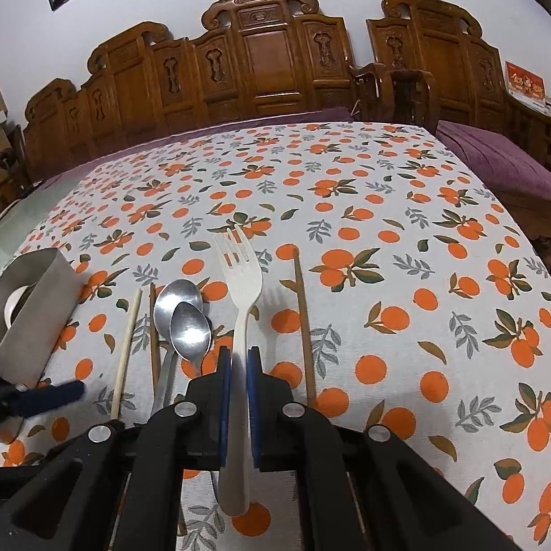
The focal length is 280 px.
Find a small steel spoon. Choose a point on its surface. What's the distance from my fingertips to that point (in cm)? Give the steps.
Where the fingertips would meet: pixel (240, 364), depth ≈ 12.9 cm
Small steel spoon: pixel (191, 334), depth ≈ 19.0 cm
Ahead = object depth − fingertip depth = 19.0 − 12.9 = 6.1 cm
Right of the fingertips ≈ -3.4 cm
Down from the fingertips ≈ -0.4 cm
Total distance = √(ahead² + right² + down²) = √(6.1² + (-3.4)² + (-0.4)²) = 7.0 cm
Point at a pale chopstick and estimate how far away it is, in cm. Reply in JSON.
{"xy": [136, 299], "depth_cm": 24.1}
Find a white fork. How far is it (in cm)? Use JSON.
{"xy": [238, 283], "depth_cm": 15.9}
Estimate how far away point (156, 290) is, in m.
0.243
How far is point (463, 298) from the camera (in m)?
0.163
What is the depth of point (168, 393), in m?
0.171
